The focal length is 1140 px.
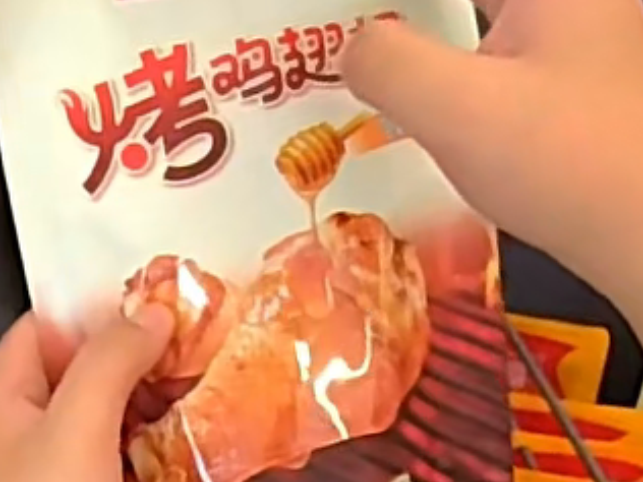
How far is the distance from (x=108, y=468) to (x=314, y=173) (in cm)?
11.6

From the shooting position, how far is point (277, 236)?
14.52 inches

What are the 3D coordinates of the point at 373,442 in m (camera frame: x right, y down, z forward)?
(0.016, 0.064, 0.366)

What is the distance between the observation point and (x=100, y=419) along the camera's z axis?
1.094ft

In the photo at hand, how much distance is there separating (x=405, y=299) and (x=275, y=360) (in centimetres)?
4.9

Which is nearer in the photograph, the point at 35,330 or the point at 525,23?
the point at 525,23

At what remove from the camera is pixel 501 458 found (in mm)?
396

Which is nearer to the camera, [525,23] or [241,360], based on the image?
[525,23]

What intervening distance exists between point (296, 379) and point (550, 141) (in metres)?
0.131

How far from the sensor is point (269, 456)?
36.2 centimetres

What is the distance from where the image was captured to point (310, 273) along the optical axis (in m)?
0.370

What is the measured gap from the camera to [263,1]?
1.251ft

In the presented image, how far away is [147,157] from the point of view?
367 millimetres

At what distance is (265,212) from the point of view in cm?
36.9

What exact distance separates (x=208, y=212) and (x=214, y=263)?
0.055ft

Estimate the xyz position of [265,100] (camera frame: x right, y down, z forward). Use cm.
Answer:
(-1.9, -4.6, 37.4)

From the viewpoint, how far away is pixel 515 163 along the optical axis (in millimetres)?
276

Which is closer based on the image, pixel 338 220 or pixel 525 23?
pixel 525 23

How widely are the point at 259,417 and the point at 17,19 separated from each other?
0.509 ft

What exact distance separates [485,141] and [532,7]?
3.4cm

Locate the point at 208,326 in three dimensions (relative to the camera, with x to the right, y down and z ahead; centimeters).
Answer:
(-3.6, 2.8, 36.5)
